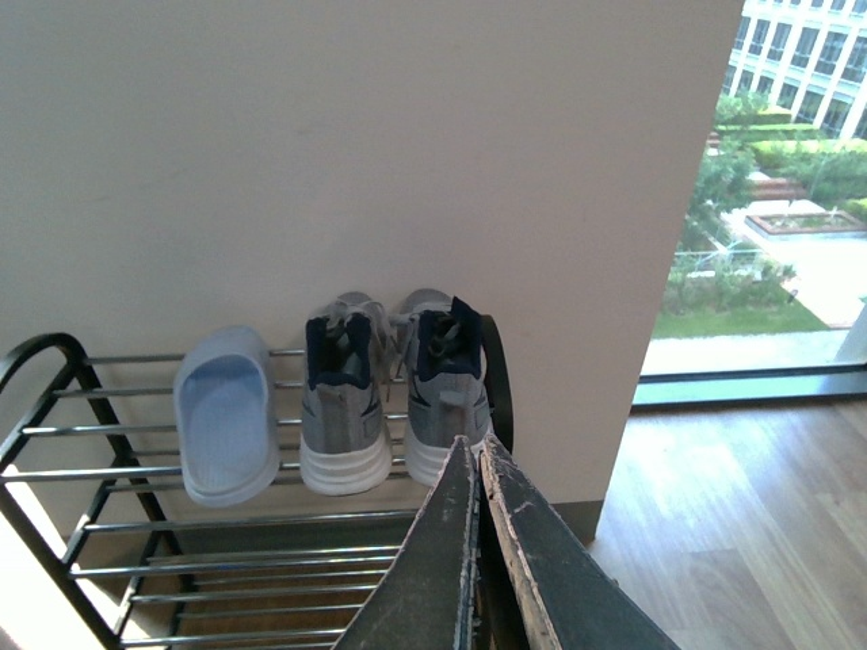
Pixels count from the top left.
* **the slide at 226,427 measured width:** 92 millimeters
* **which farther the slide at 226,427 or the sneakers at 342,408:** the slide
* **measured depth of the rack at 81,408:** 635 millimeters
